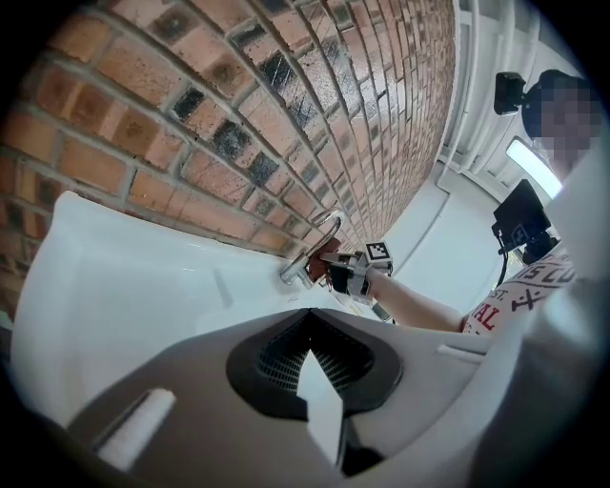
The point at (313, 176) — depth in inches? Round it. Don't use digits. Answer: Thirteen inches.
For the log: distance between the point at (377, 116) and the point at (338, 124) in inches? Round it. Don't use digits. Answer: Seven inches.
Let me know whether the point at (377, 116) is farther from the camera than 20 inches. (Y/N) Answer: N.
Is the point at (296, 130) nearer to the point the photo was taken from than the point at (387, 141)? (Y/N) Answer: Y.
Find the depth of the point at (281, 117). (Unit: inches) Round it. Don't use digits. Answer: Seven inches.
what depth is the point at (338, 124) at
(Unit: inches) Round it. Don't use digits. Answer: Ten inches.
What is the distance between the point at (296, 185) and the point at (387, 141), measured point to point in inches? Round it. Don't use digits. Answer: Sixteen inches.
